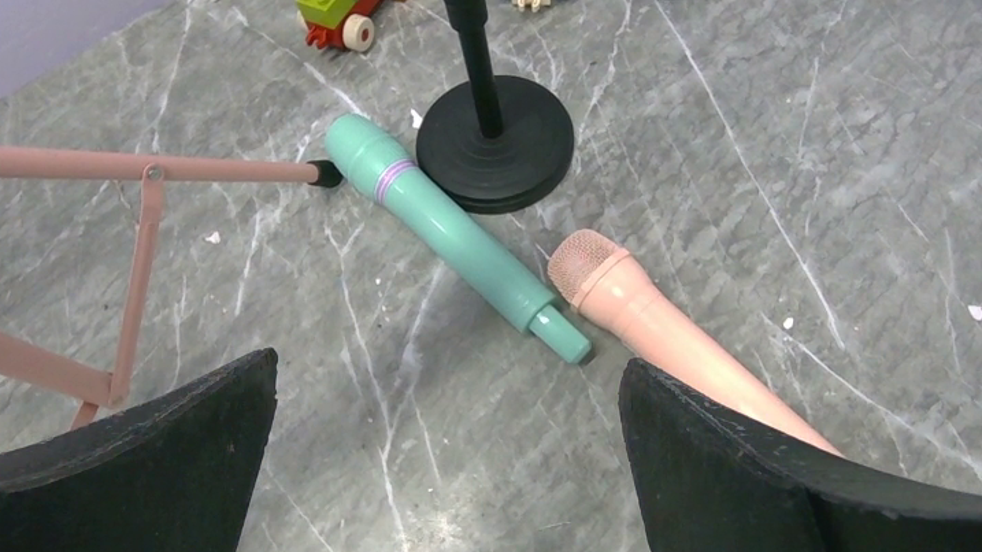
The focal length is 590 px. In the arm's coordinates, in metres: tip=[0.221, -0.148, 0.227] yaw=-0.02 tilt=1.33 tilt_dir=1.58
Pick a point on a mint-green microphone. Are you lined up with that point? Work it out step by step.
Mint-green microphone: at (369, 156)
Going straight down, the gripper lands at: (506, 484)
Gap right in the picture ≈ -0.087 m
Gap up in the picture ≈ 0.208 m
Picture right, in the arm's axes = (cos(yaw), sin(yaw)) = (cos(-0.02), sin(-0.02)) = (1.000, -0.020)
Picture up, in the arm's axes = (-sin(yaw), cos(yaw)) = (0.020, 1.000)
Move = gap right × picture right + gap up × picture up = -0.087 × (1.000, -0.020) + 0.208 × (0.020, 1.000) = (-0.083, 0.210) m
New position = tip + move = (0.221, -0.148) + (-0.083, 0.210) = (0.138, 0.062) m
Distance to move = √((-0.083)² + 0.210²) = 0.226 m
Lined up (within 0.02 m)? 0.226 ≥ 0.02, so no
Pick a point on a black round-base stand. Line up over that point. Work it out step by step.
Black round-base stand: at (503, 170)
Going straight down, the gripper lands at: (506, 484)
Gap right in the picture ≈ 0.002 m
Gap up in the picture ≈ 0.206 m
Picture right, in the arm's axes = (cos(yaw), sin(yaw)) = (cos(-0.02), sin(-0.02)) = (1.000, -0.020)
Picture up, in the arm's axes = (-sin(yaw), cos(yaw)) = (0.020, 1.000)
Move = gap right × picture right + gap up × picture up = 0.002 × (1.000, -0.020) + 0.206 × (0.020, 1.000) = (0.006, 0.206) m
New position = tip + move = (0.221, -0.148) + (0.006, 0.206) = (0.227, 0.058) m
Distance to move = √(0.006² + 0.206²) = 0.206 m
Lined up before moving (within 0.02 m)? 0.206 ≥ 0.02, so no
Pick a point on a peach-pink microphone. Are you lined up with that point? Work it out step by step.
Peach-pink microphone: at (599, 278)
Going straight down, the gripper lands at: (506, 484)
Gap right in the picture ≈ 0.058 m
Gap up in the picture ≈ 0.106 m
Picture right, in the arm's axes = (cos(yaw), sin(yaw)) = (cos(-0.02), sin(-0.02)) = (1.000, -0.020)
Picture up, in the arm's axes = (-sin(yaw), cos(yaw)) = (0.020, 1.000)
Move = gap right × picture right + gap up × picture up = 0.058 × (1.000, -0.020) + 0.106 × (0.020, 1.000) = (0.060, 0.105) m
New position = tip + move = (0.221, -0.148) + (0.060, 0.105) = (0.281, -0.043) m
Distance to move = √(0.060² + 0.105²) = 0.121 m
Lined up (within 0.02 m)? 0.121 ≥ 0.02, so no
